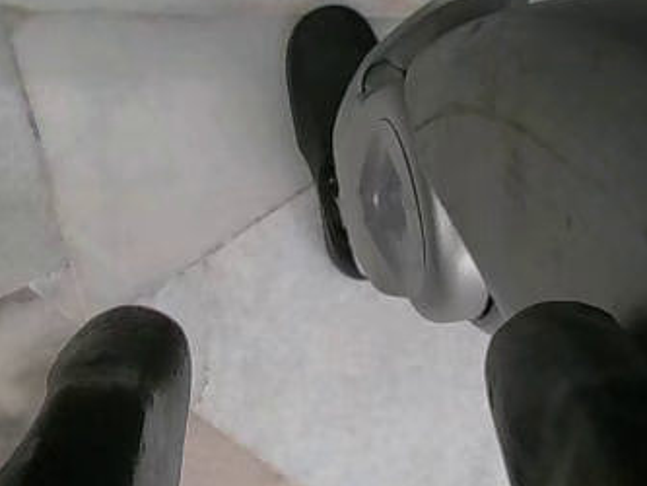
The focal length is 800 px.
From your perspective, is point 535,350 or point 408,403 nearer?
point 535,350

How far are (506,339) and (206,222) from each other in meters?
0.51

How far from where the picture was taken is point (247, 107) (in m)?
0.58

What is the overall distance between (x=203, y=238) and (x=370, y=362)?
164 millimetres

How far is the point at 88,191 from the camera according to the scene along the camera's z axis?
0.59 metres

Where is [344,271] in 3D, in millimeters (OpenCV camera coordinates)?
(16, 23, 592)

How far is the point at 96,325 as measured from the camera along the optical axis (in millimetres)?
113

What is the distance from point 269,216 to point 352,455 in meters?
0.21

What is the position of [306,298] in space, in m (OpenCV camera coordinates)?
(-0.014, 0.045, 0.608)

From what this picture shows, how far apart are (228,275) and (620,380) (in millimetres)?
536

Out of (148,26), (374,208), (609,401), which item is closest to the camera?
(609,401)

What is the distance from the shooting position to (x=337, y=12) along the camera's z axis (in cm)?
55.3

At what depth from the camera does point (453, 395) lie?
24.54 inches

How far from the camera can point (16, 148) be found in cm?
58.1

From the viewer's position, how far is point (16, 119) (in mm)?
577

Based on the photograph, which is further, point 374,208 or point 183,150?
point 183,150

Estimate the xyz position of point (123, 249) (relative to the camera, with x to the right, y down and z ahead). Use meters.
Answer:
(-0.155, 0.006, 0.598)

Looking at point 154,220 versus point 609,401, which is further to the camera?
point 154,220

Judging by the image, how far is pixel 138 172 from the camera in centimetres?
58.7

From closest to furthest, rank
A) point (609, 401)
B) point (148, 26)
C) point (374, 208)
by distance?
point (609, 401), point (374, 208), point (148, 26)

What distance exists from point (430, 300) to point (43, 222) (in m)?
0.40

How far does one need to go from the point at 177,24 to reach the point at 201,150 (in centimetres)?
9.1

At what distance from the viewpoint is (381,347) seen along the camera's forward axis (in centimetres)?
61.6
